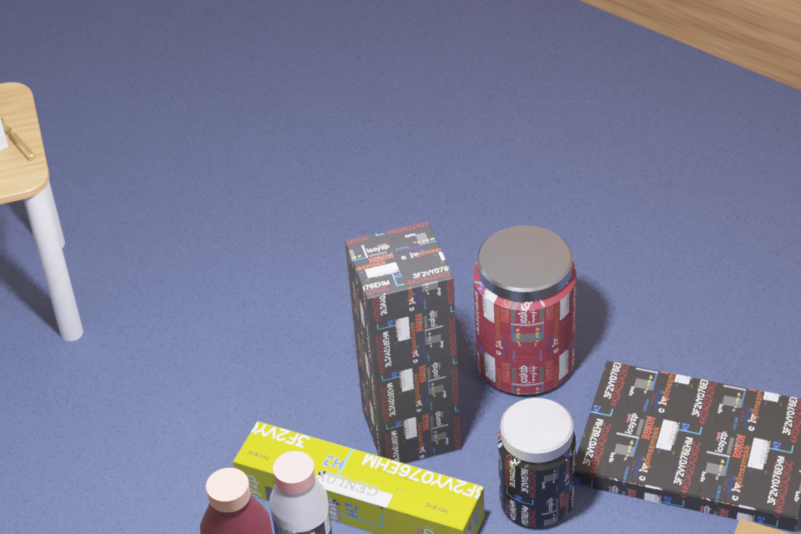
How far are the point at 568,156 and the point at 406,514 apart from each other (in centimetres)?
49.1

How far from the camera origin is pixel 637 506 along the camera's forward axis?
1.403m

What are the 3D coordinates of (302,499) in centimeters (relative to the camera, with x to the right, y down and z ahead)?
(-7.3, 17.2, 129.5)

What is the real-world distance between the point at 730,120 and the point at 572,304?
39.1cm

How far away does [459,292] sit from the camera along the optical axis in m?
1.588

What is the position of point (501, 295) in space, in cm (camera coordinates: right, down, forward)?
(8.2, 2.3, 141.7)

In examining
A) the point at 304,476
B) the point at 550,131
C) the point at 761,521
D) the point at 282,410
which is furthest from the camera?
the point at 550,131

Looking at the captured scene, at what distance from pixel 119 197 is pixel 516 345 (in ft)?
1.549

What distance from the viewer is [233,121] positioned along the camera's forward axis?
5.844 ft

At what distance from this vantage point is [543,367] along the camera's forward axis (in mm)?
1467

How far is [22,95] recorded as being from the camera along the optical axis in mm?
1528

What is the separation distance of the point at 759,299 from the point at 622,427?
21.1cm

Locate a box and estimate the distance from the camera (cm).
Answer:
(367, 486), 138.2 cm

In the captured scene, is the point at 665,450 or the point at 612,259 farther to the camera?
the point at 612,259

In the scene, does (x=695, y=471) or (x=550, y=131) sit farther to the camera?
(x=550, y=131)

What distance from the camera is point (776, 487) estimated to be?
54.59 inches

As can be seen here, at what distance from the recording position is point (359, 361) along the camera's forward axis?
4.712 feet

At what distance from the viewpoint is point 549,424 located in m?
1.345
